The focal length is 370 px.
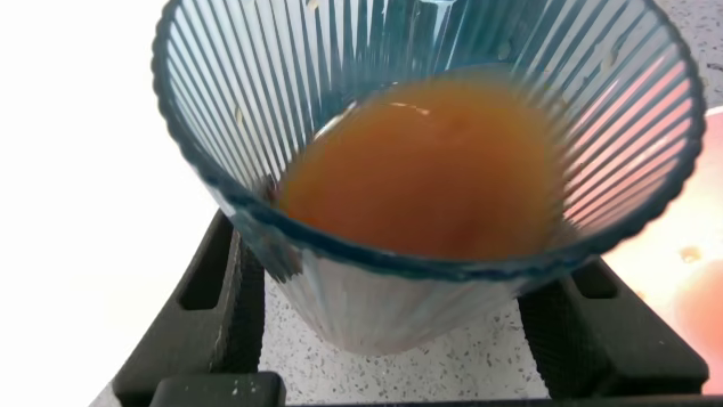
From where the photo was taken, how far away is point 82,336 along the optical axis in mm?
370

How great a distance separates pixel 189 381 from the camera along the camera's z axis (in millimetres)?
60

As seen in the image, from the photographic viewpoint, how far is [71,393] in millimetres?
397

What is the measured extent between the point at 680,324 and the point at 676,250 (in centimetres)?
3.7

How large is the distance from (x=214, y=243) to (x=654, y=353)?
9.4cm

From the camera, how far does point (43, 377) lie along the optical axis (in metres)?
0.369

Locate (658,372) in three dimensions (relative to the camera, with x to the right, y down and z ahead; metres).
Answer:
(0.052, 0.029, 0.065)

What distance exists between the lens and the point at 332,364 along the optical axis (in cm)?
28.1

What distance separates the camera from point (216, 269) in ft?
0.282

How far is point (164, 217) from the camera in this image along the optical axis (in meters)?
0.354

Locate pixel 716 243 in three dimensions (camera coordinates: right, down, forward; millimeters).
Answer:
(173, 19, 181)

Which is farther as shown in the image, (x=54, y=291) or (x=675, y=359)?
(x=54, y=291)

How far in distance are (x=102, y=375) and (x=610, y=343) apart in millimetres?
509

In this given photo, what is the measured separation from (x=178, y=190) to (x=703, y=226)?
38.4 centimetres

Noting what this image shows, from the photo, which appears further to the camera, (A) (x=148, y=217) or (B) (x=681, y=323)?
(A) (x=148, y=217)

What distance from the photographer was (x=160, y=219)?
1.160 ft

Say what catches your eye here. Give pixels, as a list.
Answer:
- cup (424,170)
